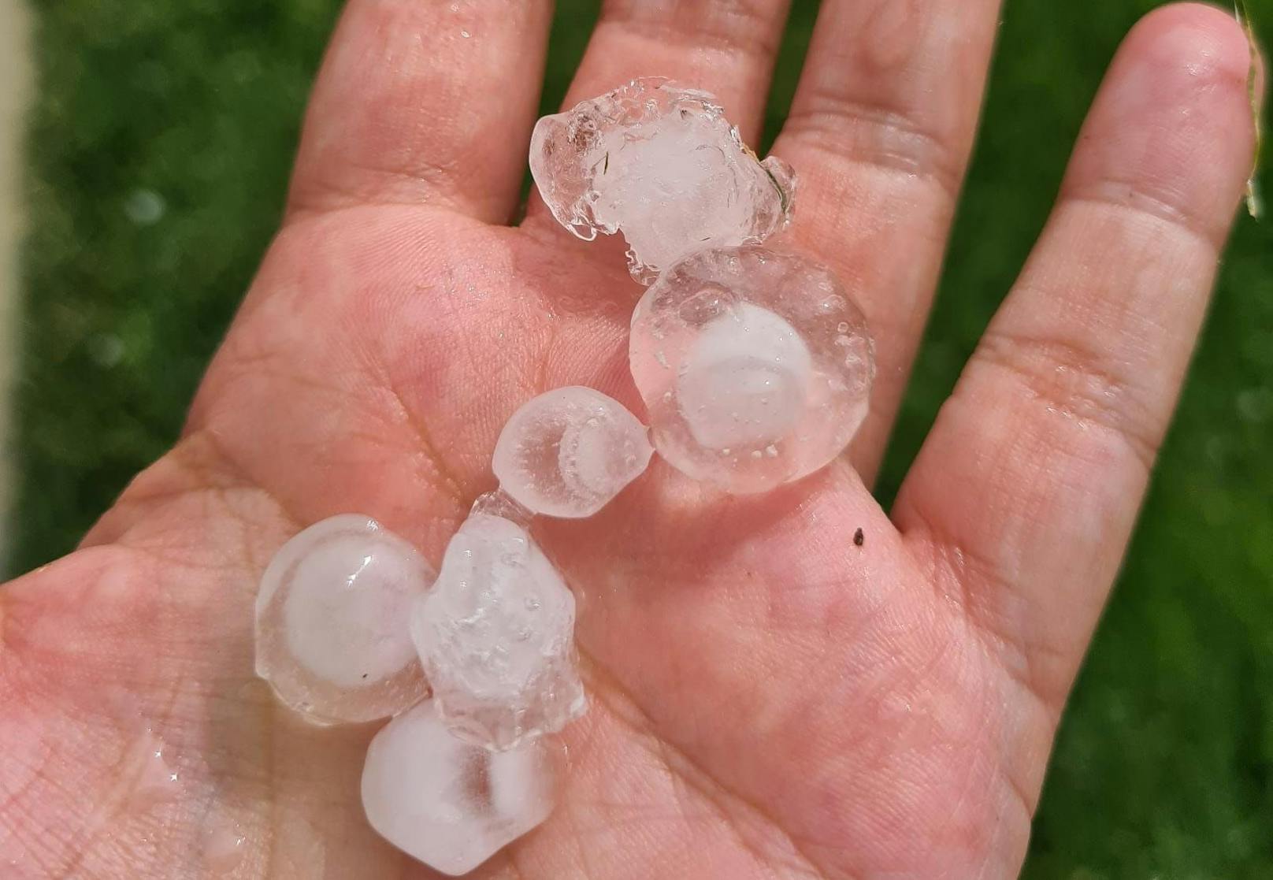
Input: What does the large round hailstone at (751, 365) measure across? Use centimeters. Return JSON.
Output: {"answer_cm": 2.4}
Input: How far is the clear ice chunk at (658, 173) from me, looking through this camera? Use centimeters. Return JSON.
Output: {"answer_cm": 15.6}
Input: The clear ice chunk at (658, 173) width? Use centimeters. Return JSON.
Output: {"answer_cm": 2.7}
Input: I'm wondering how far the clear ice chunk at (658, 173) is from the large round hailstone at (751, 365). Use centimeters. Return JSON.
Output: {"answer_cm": 2.3}
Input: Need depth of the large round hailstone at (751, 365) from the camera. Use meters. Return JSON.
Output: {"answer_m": 0.148}
